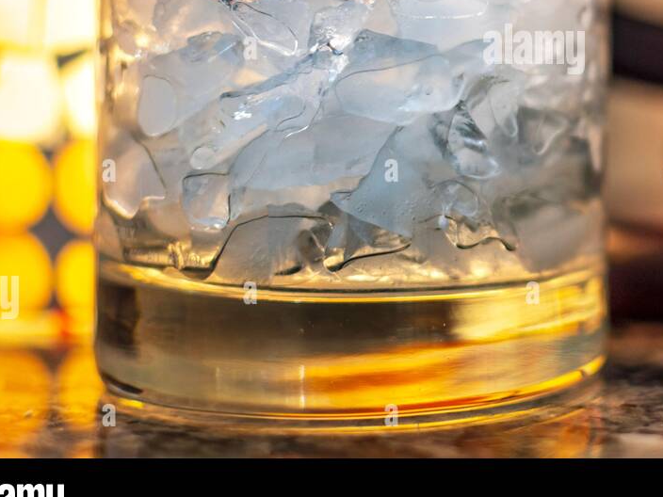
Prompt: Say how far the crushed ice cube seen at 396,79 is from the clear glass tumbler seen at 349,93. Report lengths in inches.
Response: 0.3

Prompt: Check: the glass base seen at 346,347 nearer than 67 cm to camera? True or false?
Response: True

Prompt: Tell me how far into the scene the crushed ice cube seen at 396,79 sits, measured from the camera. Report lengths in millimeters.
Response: 298

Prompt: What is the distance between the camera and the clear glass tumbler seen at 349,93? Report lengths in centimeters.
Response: 29.8

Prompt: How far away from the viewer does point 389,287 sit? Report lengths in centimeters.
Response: 29.9

